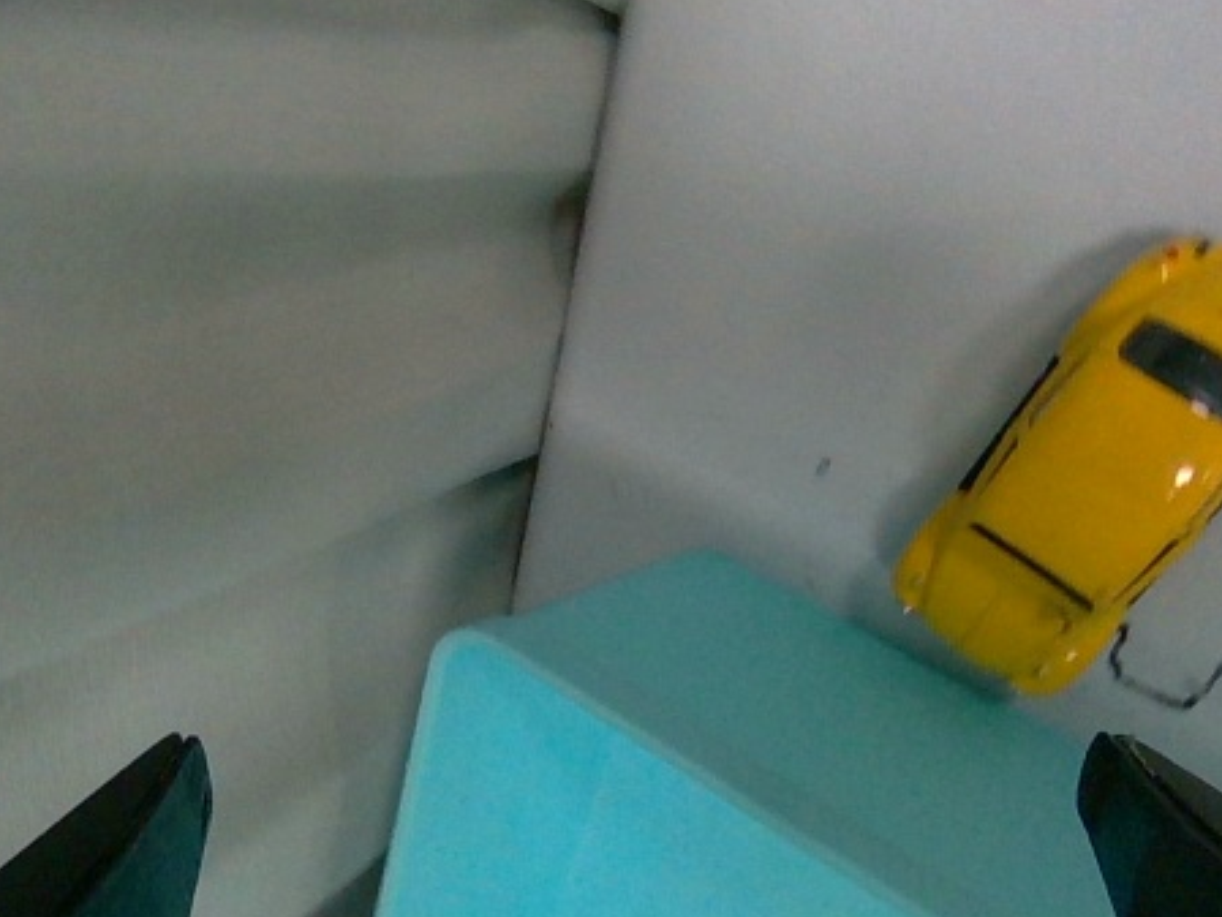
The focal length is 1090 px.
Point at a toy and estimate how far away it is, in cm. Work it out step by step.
Position in the image: (1198, 363)
Endpoints: (1035, 384), (1207, 522)
Size in the image = sqrt((1207 - 1035)^2 + (522 - 384)^2) = 221 px
Actual size ≈ 4.2 cm
Distance from the camera = focal length * actual size / size in the image = 1090 * 4.2 / 221 = 20.7 cm
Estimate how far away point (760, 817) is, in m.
0.199
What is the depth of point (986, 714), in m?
0.260
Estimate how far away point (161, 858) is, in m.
0.089
